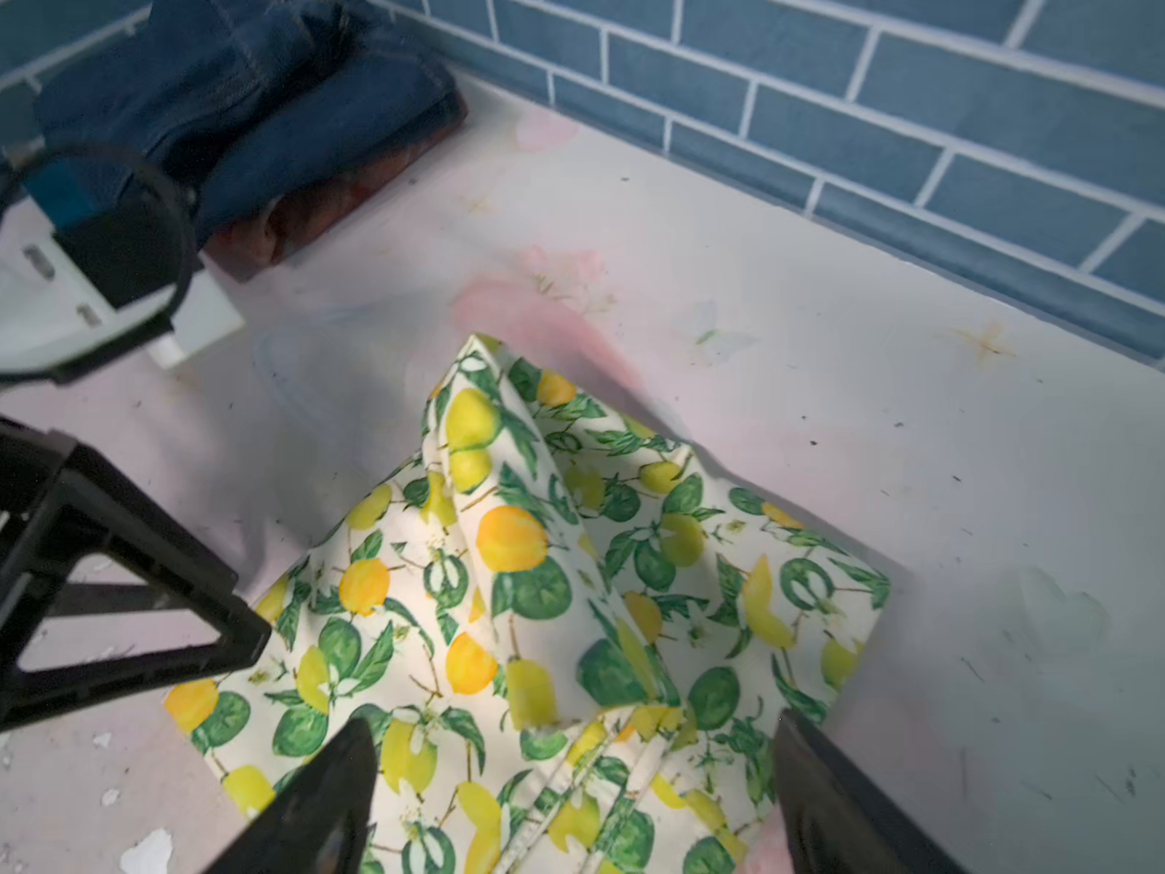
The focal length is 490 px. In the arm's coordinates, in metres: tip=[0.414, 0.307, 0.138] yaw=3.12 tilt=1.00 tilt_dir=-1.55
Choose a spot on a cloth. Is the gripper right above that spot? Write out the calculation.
Cloth: pixel (566, 614)
Spot straight below the gripper: (579, 748)
Offset right in the image ≈ -0.001 m
Offset up in the image ≈ 0.029 m
Image right, in the arm's axes = (cos(yaw), sin(yaw)) = (cos(3.12), sin(3.12)) = (-1.000, 0.022)
Image up, in the arm's axes = (-sin(yaw), cos(yaw)) = (-0.022, -1.000)
Move = offset right * image right + offset up * image up = -0.001 * (-1.000, 0.022) + 0.029 * (-0.022, -1.000) = (0.000, -0.029) m
Target = tip + move = (0.414, 0.307) + (0.000, -0.029) = (0.414, 0.278) m
Length of the move = sqrt(0.000^2 + (-0.029)^2) = 0.029 m
Lined up (within 0.02 m)? 0.029 >= 0.02, so no
